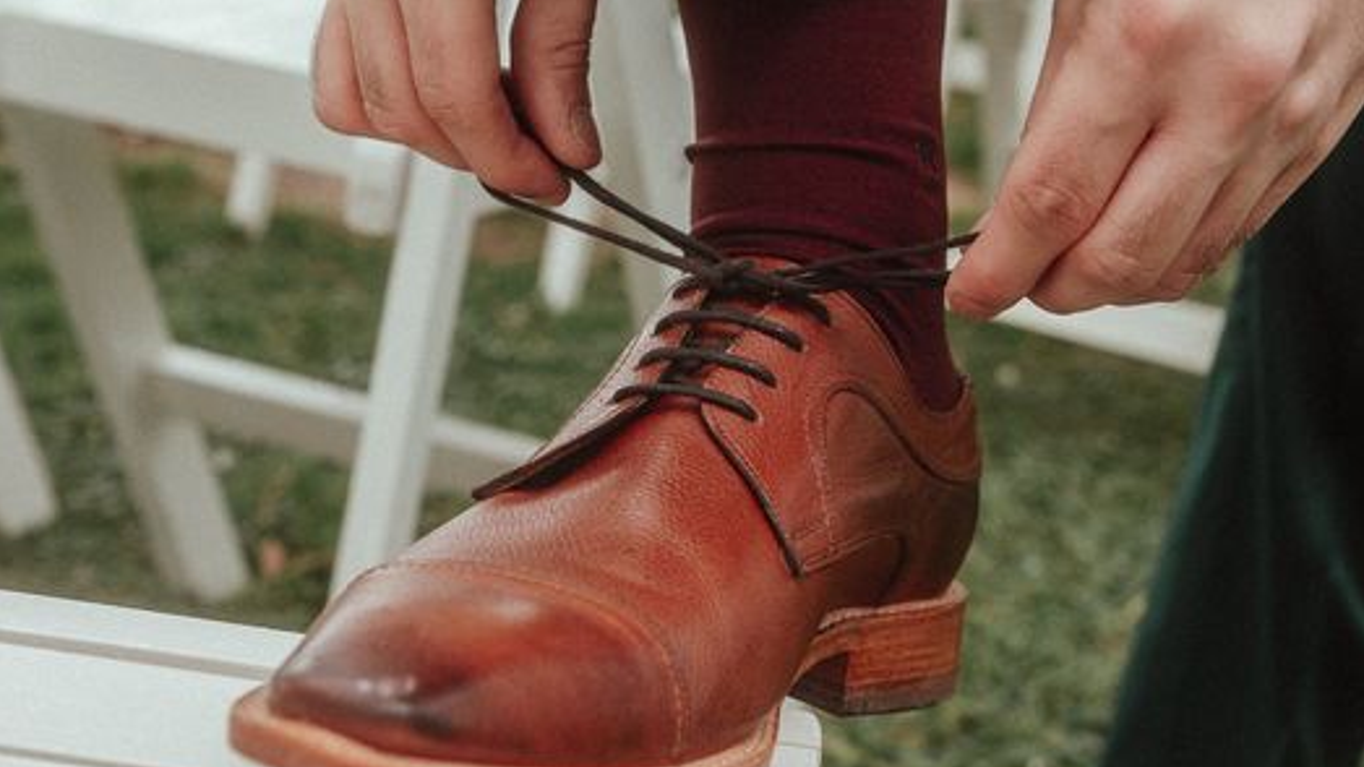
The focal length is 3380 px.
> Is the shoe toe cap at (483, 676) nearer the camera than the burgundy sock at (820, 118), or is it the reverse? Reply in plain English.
The shoe toe cap, by the look of it.
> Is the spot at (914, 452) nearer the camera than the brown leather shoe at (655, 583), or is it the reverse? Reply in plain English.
The brown leather shoe at (655, 583), by the look of it.
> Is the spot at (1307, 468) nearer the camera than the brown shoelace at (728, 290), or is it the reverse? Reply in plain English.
The brown shoelace at (728, 290), by the look of it.
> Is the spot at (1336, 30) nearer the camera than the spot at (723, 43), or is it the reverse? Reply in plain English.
The spot at (1336, 30), by the look of it.
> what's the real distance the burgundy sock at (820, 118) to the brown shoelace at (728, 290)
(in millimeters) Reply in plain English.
It's about 71 millimeters.
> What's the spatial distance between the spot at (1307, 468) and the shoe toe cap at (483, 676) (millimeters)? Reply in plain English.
~528 millimeters
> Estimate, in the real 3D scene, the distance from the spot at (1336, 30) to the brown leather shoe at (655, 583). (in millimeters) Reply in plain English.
They're about 268 millimeters apart.
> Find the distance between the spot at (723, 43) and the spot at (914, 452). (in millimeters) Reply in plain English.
They're about 164 millimeters apart.
